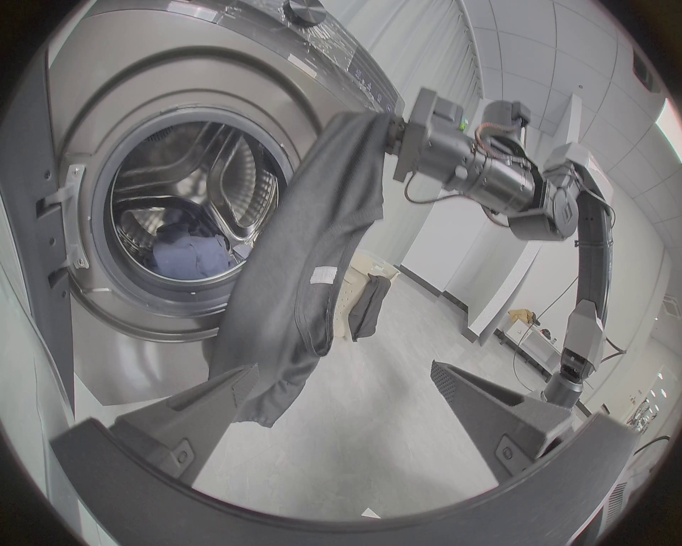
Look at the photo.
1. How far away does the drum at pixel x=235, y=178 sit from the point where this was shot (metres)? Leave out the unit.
0.447
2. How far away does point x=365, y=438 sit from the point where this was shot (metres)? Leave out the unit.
0.464
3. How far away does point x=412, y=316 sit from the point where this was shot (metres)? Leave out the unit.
1.420
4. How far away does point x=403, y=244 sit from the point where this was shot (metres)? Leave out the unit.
2.239
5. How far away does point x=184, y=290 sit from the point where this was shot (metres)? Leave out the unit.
0.291
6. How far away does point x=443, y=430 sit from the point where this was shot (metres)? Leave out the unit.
0.561
